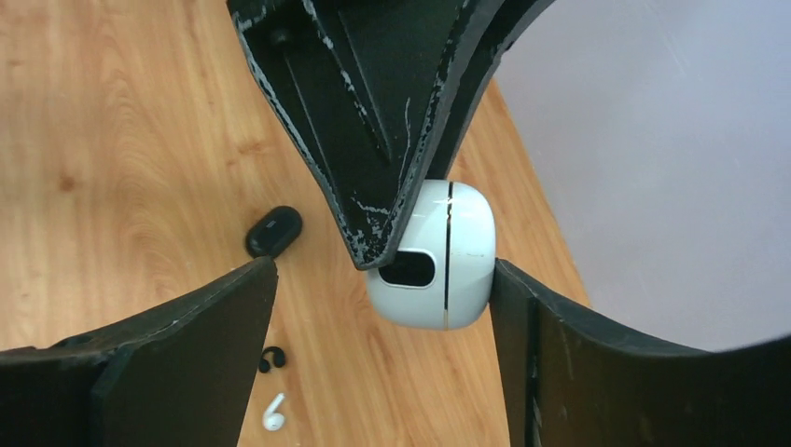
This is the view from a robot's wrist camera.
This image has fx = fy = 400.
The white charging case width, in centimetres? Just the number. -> 3.4
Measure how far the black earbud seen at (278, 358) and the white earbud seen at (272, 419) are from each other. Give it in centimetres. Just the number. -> 5.1
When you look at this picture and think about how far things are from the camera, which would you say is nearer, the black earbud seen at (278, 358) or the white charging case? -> white charging case
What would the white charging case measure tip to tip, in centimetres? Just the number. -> 5.2
